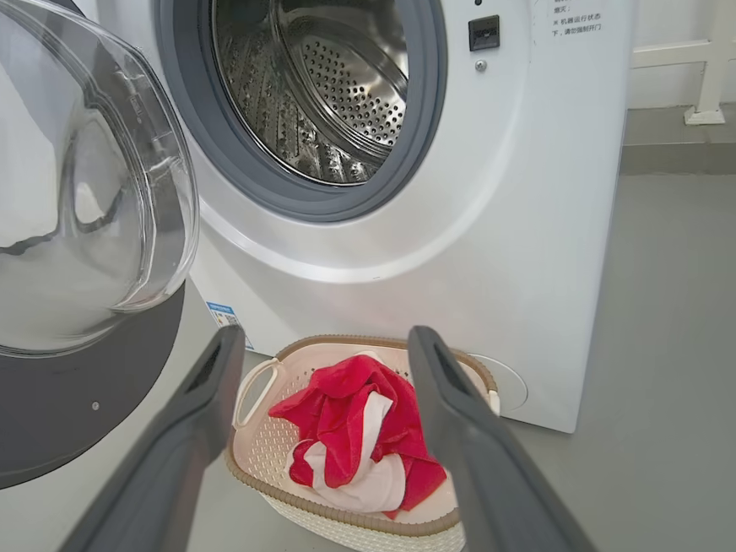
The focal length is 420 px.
Measured from the camera, the spot at pixel (387,409) is 0.442m away.
In camera coordinates, the clothes @ (356,423) have a depth of 0.440m.
Checking the white railing @ (709,61) against the spot at pixel (134,3), the farther from the camera turns out to be the white railing @ (709,61).
From the look of it, the spot at pixel (534,214) is 0.370m from the camera.
Of the spot at pixel (700,170) and the spot at pixel (713,340), the more remote from the camera is the spot at pixel (700,170).
The depth of the spot at pixel (549,431) is 0.542m.
The spot at pixel (599,430) is at a depth of 0.532m.
